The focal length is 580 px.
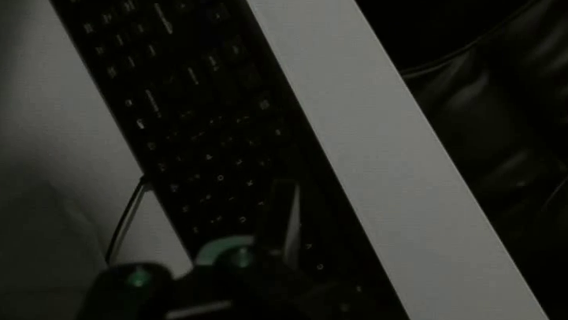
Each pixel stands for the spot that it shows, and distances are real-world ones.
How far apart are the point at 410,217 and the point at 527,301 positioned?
117 mm

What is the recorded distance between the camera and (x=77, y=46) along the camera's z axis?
0.486 meters

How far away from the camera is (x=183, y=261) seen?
51.3 centimetres

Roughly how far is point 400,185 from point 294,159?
0.088 m

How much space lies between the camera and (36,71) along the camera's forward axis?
1.677 ft

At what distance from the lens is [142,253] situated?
0.518 metres

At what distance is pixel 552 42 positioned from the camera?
67.0cm

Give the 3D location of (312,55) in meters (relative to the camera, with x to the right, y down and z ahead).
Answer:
(0.023, -0.083, 0.459)

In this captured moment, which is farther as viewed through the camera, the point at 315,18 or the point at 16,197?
the point at 16,197

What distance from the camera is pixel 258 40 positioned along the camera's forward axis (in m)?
0.456

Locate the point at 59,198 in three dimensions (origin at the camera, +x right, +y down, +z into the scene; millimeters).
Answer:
(-190, 32, 517)

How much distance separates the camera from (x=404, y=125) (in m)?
0.453

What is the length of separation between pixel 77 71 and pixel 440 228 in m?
0.329

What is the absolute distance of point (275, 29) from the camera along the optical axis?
0.461 meters

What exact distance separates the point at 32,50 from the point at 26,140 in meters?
0.078

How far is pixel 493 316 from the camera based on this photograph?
46.2 cm

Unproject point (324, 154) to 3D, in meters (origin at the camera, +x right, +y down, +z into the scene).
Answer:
(0.033, -0.005, 0.462)

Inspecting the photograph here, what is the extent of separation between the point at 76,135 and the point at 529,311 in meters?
0.407

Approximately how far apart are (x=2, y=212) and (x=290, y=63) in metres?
0.285

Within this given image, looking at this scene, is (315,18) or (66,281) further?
(66,281)
